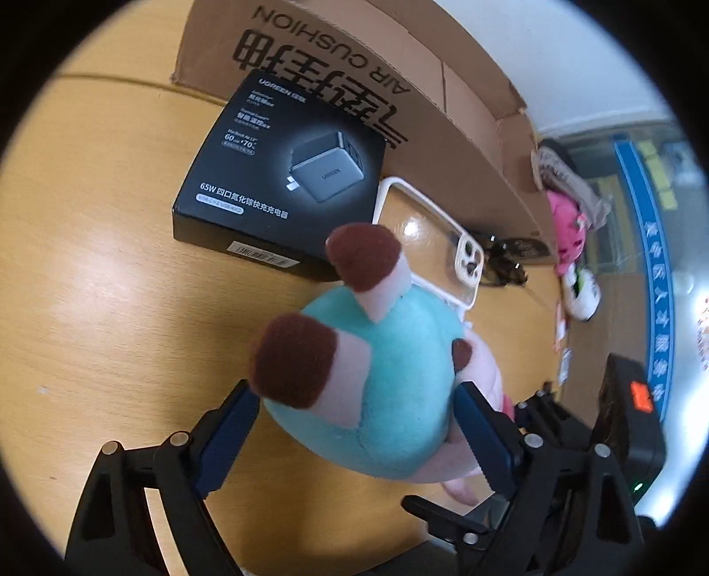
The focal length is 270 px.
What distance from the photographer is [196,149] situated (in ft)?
0.42

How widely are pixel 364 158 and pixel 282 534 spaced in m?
0.27

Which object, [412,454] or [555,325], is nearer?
[412,454]

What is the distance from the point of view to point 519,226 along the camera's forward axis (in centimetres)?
23.0

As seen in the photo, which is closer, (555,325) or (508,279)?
(508,279)

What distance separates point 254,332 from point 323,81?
0.15 m

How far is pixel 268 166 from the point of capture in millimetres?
116

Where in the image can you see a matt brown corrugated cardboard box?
(443,111)

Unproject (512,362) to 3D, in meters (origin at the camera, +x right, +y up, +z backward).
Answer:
(0.256, -0.093, -0.383)

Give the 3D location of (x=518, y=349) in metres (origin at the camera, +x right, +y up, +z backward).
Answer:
(0.274, -0.075, -0.396)

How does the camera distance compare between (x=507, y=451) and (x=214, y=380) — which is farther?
(x=214, y=380)

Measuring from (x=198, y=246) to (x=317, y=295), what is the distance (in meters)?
0.08

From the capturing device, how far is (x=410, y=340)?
9.3 centimetres

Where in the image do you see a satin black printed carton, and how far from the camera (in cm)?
[284, 177], 12.1 cm

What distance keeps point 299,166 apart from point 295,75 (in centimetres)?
6.1

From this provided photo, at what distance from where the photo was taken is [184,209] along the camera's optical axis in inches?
3.75

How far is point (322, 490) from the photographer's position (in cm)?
17.4

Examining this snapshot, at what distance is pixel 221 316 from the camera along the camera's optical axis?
142mm

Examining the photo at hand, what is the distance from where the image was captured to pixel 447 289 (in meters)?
0.26
